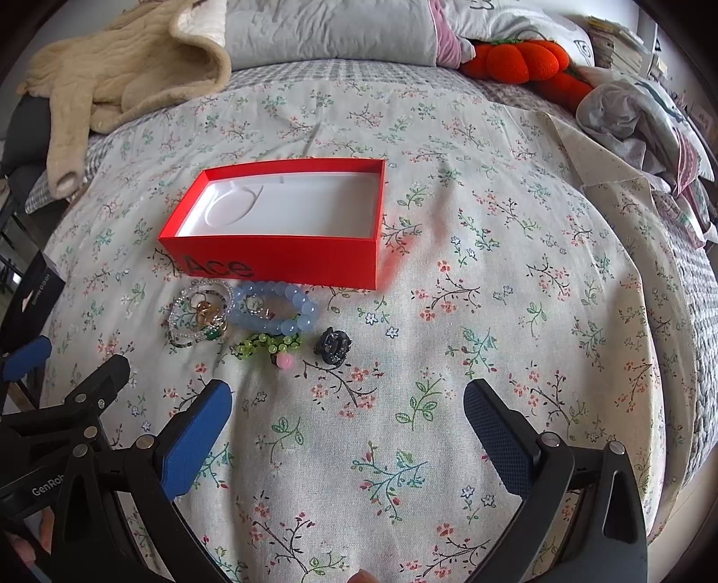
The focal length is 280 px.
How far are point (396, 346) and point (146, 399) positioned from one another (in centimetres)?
20.6

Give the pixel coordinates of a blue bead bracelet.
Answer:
(276, 310)

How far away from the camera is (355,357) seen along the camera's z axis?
0.189 meters

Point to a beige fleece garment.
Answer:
[117,76]

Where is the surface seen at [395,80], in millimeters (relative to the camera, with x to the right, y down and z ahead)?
(82, -412, 383)

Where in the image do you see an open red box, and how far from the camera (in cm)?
[287,258], 18.9 cm

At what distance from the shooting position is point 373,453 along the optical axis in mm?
150

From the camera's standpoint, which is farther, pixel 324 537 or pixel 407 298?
pixel 407 298

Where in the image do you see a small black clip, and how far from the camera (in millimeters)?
(334,343), 181 millimeters

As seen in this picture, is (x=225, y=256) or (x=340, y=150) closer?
(x=225, y=256)

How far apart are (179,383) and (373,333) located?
0.157 metres

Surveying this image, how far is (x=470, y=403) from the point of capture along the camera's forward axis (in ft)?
0.320

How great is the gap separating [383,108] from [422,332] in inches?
14.92

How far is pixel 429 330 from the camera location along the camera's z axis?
0.655 ft

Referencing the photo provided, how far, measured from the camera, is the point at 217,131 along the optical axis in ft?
1.271

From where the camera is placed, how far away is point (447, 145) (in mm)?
339

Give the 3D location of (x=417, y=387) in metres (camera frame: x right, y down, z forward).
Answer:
(0.044, 0.056, 0.175)

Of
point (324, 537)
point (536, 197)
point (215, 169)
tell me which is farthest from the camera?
point (536, 197)

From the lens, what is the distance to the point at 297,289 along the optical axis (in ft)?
0.693

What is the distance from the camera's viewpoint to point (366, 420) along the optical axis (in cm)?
16.2

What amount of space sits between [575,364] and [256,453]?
256 millimetres
